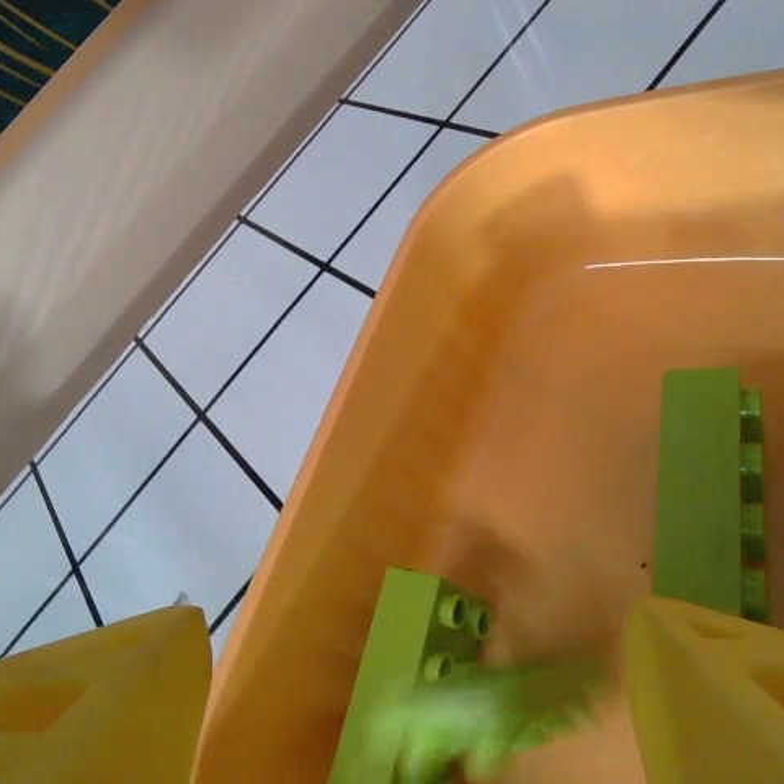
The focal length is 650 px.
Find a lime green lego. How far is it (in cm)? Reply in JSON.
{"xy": [709, 551], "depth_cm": 15.0}
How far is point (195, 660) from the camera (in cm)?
8.7
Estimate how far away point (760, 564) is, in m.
0.155
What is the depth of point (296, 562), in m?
0.180
